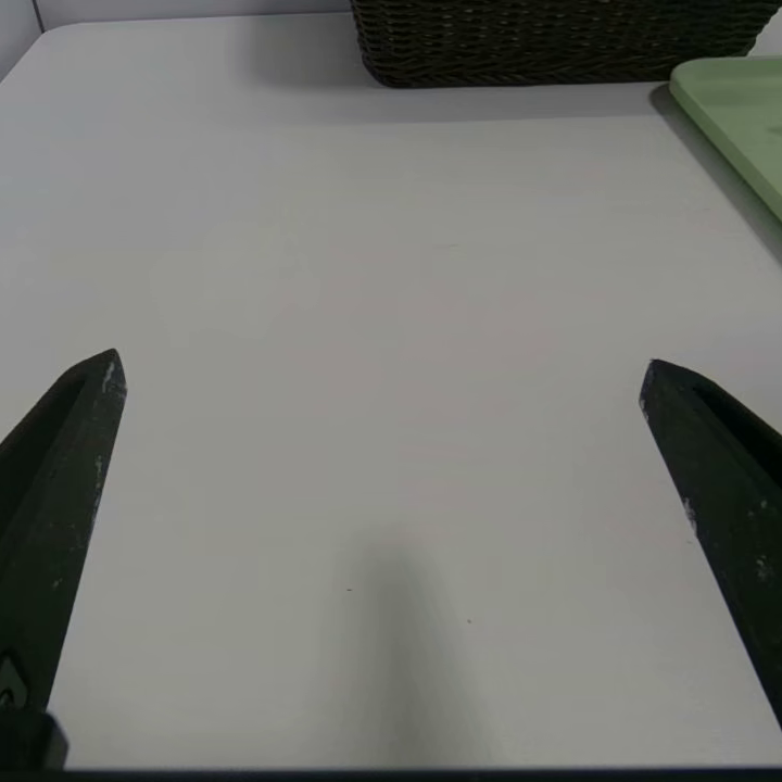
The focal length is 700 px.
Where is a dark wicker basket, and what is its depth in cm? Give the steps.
Pixel: (437, 41)
Edge pixels: (358, 43), (753, 43)
Apparent size = 753 - 358 = 395 px
Actual size ≈ 23.5 cm
Depth = focal length · actual size / apparent size = 700 · 23.5 / 395 = 41.6 cm
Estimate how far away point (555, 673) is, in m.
0.175
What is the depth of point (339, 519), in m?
0.211
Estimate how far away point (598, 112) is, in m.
0.404
